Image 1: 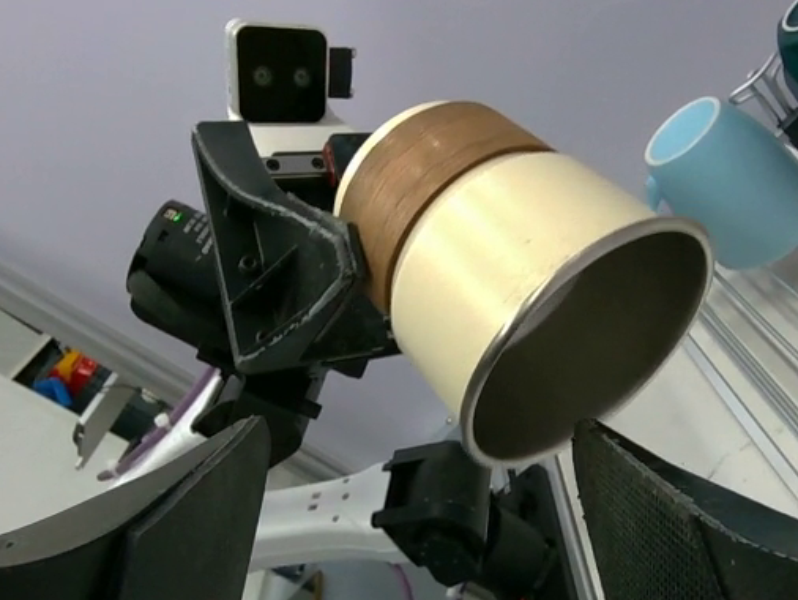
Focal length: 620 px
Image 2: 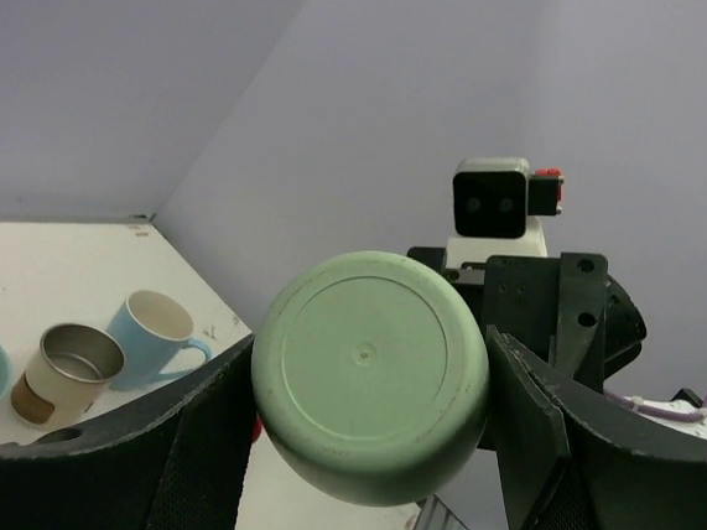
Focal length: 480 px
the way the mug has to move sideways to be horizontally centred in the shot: right.
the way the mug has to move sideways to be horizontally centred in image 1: left.
